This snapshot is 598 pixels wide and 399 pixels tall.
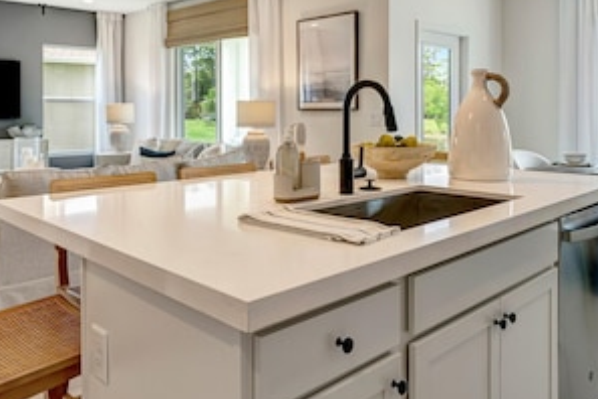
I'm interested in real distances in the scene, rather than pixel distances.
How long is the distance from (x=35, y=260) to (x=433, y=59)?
389 centimetres

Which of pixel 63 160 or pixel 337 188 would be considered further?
pixel 63 160

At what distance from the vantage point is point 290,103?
17.6 ft

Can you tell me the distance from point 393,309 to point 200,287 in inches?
18.3

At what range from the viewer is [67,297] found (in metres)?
1.71

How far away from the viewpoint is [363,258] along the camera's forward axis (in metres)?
1.11

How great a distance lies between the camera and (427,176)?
7.83 feet

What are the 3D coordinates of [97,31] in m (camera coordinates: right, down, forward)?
(-2.85, -2.39, 7.50)

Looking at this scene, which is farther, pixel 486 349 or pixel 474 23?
pixel 474 23

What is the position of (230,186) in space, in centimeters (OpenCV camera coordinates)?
(-25, -6, 204)

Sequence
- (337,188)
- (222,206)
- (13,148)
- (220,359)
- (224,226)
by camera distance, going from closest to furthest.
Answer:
(220,359)
(224,226)
(222,206)
(337,188)
(13,148)

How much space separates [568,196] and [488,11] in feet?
14.2

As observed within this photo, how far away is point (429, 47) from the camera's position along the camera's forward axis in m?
5.15

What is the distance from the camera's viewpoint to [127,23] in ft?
25.0

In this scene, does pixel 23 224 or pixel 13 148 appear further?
pixel 13 148

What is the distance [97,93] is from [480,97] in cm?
667

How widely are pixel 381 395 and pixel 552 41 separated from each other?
205 inches

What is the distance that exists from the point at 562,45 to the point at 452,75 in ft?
3.45

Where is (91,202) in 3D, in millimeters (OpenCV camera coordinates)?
(-633, 1, 1694)

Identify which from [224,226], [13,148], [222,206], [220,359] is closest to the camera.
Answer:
[220,359]

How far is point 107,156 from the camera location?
245 inches

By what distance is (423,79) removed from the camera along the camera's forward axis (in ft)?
16.7

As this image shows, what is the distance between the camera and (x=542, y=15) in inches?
215
